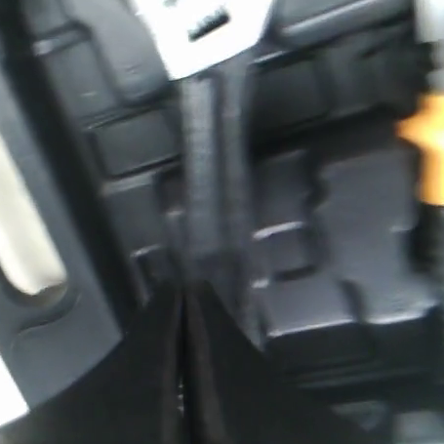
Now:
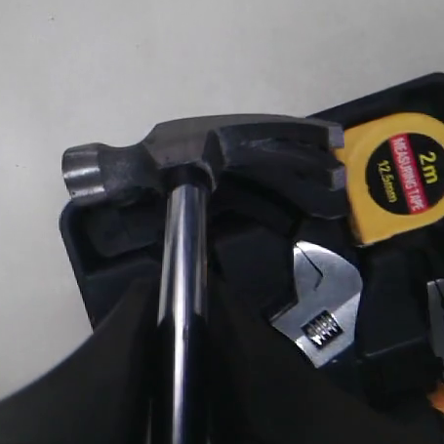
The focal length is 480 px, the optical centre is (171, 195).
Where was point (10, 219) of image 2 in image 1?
out of view
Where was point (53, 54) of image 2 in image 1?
out of view
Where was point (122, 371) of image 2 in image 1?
on the gripper
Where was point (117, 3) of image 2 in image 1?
out of view
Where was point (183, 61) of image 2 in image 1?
out of view
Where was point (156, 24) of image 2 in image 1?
out of view
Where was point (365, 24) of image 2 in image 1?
out of view
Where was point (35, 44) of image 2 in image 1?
out of view
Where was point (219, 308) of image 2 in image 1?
on the gripper
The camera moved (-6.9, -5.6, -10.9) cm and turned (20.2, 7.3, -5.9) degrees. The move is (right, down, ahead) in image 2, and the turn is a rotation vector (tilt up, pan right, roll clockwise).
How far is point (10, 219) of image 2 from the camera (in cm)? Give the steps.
Same point in image 1: out of view, so can't triangulate
Estimated depth ≈ 27.5 cm
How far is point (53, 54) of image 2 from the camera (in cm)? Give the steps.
Same point in image 1: out of view, so can't triangulate
Estimated depth ≈ 27.4 cm
